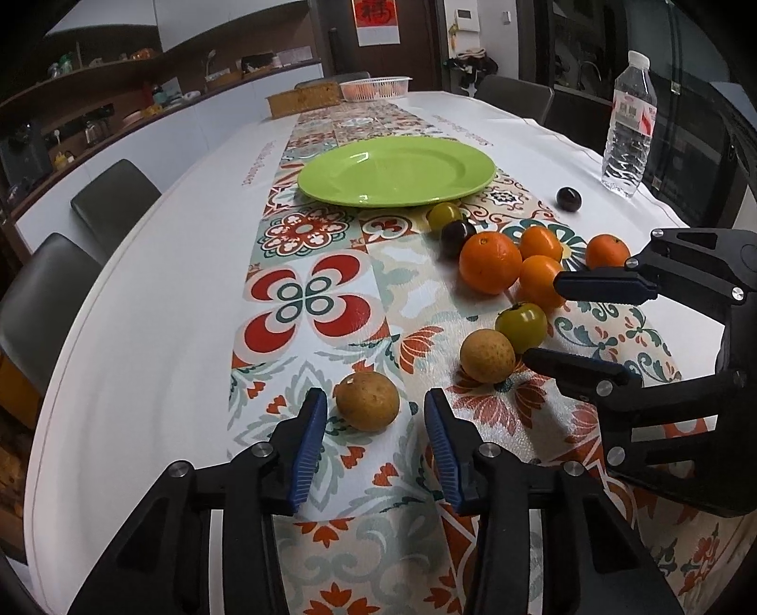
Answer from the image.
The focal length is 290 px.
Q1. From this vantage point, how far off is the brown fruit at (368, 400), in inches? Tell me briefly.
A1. The brown fruit at (368, 400) appears at a camera distance of 4.7 inches.

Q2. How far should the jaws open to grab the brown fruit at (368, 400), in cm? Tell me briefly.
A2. The real width of the brown fruit at (368, 400) is roughly 2.7 centimeters.

